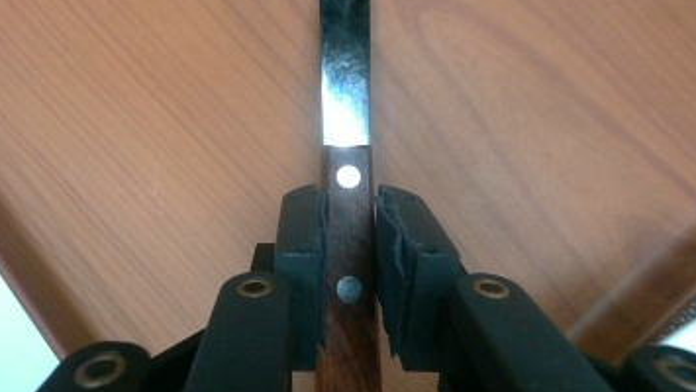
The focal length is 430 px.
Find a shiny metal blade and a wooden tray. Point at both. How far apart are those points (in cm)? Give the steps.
Shiny metal blade: pixel (342, 91), depth ≈ 9.9 cm
Wooden tray: pixel (108, 97), depth ≈ 13.1 cm
Gap across the image ≈ 7.0 cm
Depth gap = 13.1 - 9.9 = 3.2 cm
Straight-line distance = sqrt(gap across the image^2 + depth gap^2) = sqrt(7.0^2 + 3.2^2) = 7.7 cm
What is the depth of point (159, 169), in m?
0.13
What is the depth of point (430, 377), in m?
0.12
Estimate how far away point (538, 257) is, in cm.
11.9
